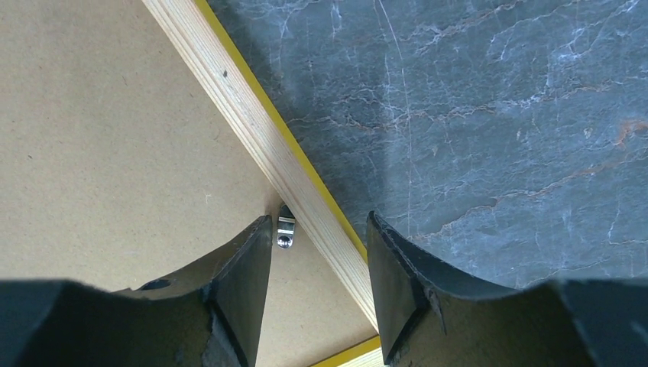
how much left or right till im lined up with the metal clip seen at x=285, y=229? 0.016 metres left.
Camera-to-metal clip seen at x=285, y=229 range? Around 0.155 metres.
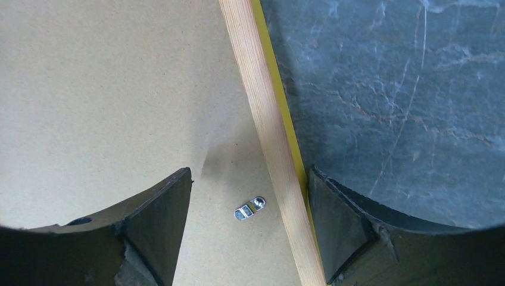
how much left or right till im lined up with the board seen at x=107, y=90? 0.094 metres left.
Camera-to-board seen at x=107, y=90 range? Around 0.171 metres.
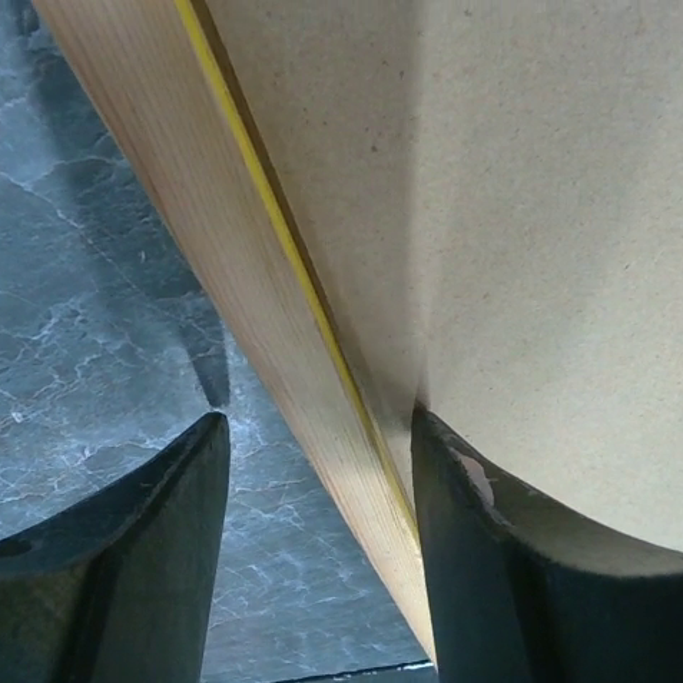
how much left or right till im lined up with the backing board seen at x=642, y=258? 0.066 metres right.
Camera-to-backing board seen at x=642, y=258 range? Around 0.125 metres.
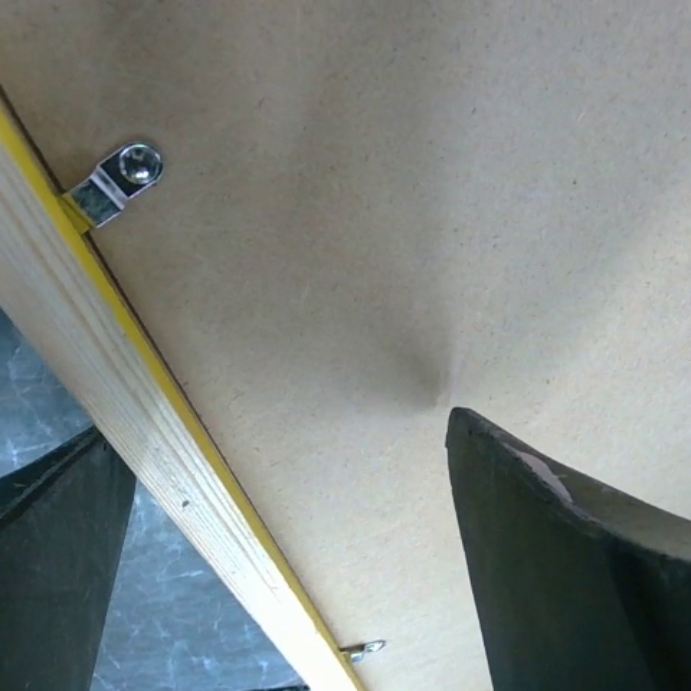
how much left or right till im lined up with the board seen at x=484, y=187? 0.038 metres right.
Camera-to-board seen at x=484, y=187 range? Around 0.120 metres.
